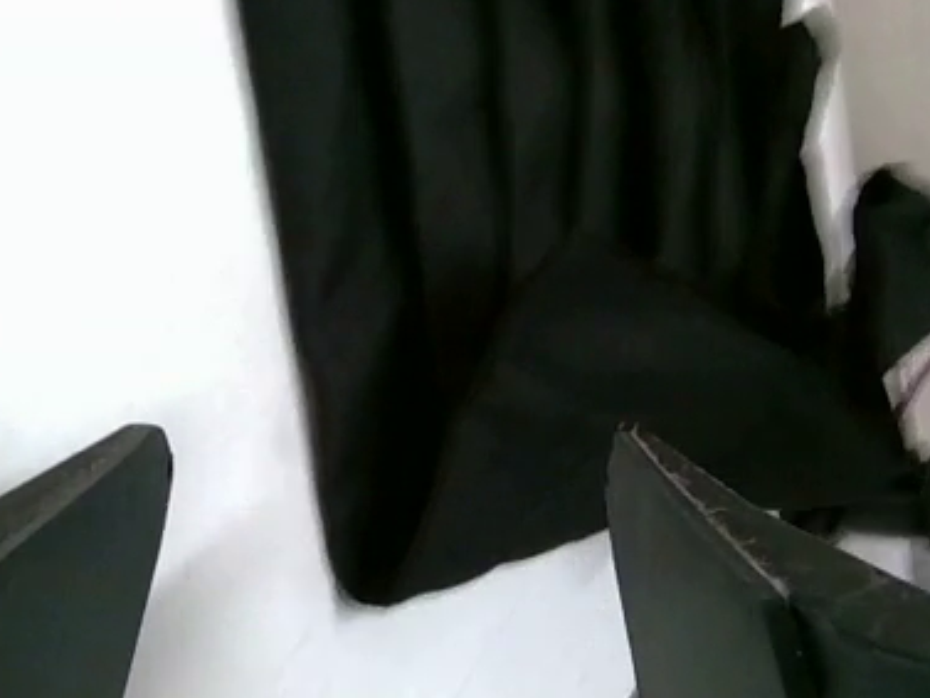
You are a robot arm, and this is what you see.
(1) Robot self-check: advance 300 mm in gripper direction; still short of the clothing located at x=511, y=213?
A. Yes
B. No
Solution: B
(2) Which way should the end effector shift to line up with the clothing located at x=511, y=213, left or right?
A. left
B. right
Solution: B
